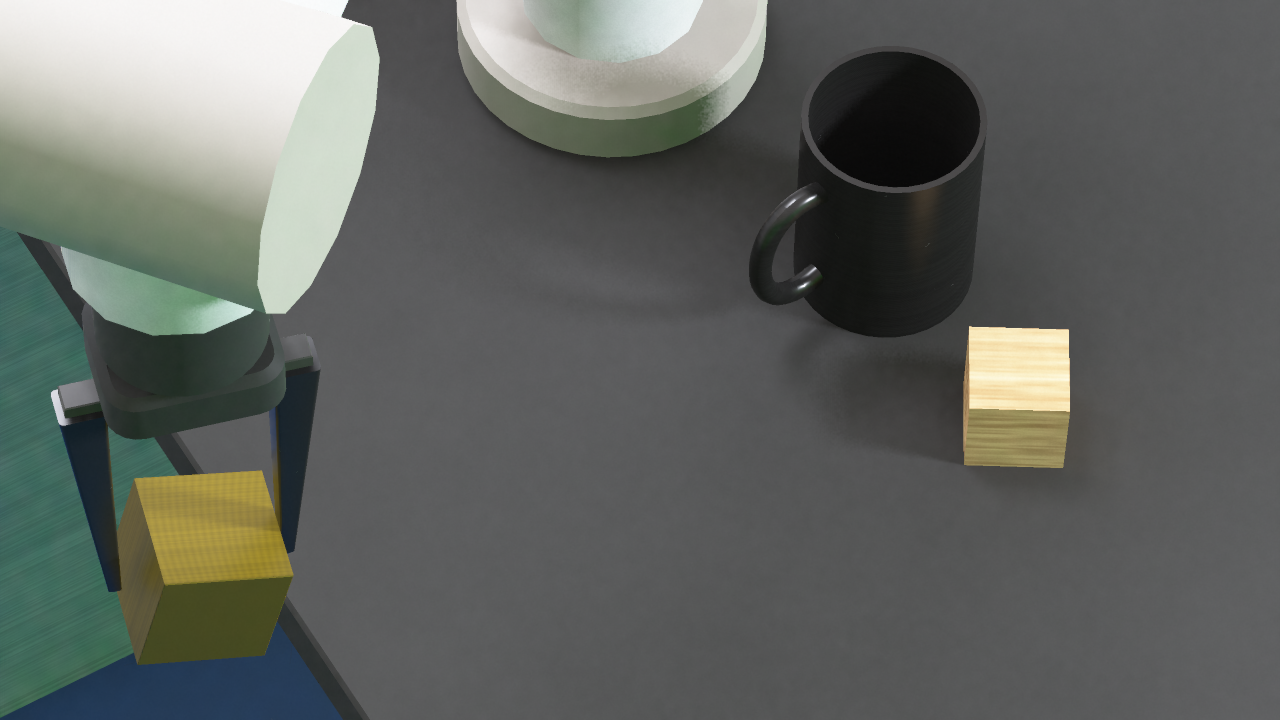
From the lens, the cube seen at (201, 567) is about 7.1 ft away.
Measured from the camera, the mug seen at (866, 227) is 7.9 ft away.
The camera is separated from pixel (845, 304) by 8.1 ft.
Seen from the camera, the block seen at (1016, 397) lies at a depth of 7.9 ft.
